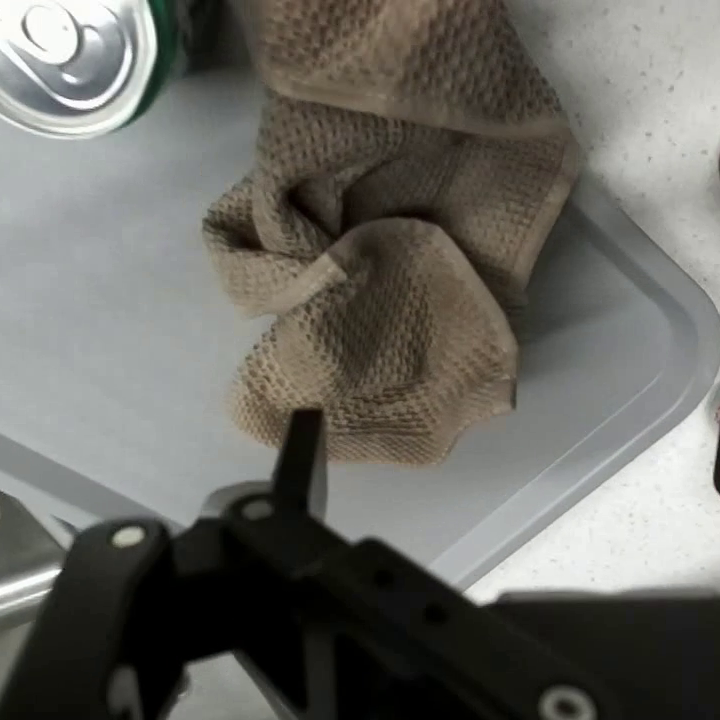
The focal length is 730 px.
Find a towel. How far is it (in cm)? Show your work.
Position in the image: (375, 233)
Edge pixels: (220, 198), (538, 250)
Span in the image = √((538 − 220)² + (250 − 198)²) = 322 px
Real span ≈ 13.3 cm
Distance from the camera = focal length × real span / span in the image = 730 × 13.3 / 322 = 30.2 cm
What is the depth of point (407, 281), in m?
0.318
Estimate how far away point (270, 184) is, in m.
0.256
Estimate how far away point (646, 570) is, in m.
0.468
